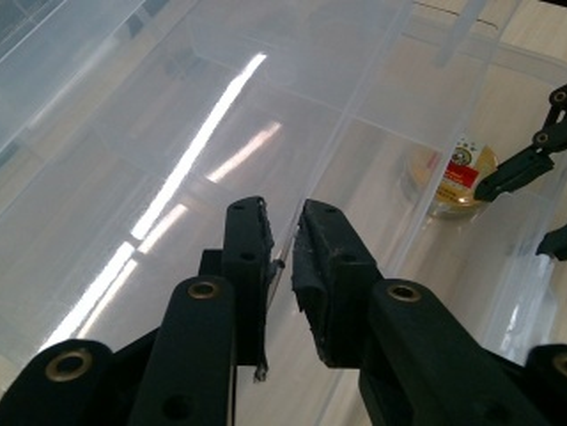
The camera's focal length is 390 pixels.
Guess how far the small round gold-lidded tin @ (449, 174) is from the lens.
The small round gold-lidded tin @ (449, 174) sits about 0.308 m away.
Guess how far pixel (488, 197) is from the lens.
Pixel (488, 197) sits about 0.245 m away.
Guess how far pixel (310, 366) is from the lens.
Pixel (310, 366) sits about 0.275 m away.
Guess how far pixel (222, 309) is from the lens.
Pixel (222, 309) sits about 0.065 m away.
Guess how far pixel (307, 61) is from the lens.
Pixel (307, 61) sits about 0.306 m away.
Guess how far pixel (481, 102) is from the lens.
Pixel (481, 102) sits about 0.384 m away.
